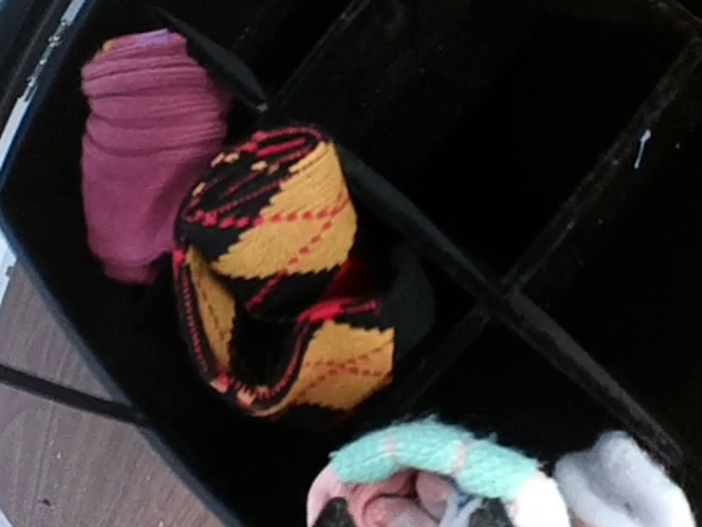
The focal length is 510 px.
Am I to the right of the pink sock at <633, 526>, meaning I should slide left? No
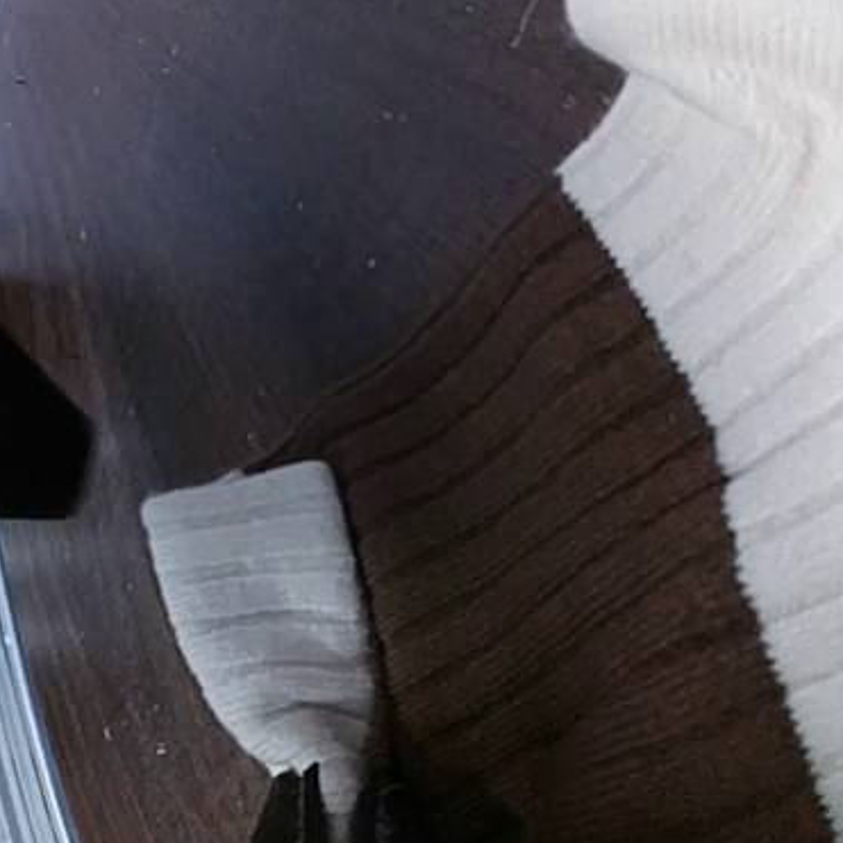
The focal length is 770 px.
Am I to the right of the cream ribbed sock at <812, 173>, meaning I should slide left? No
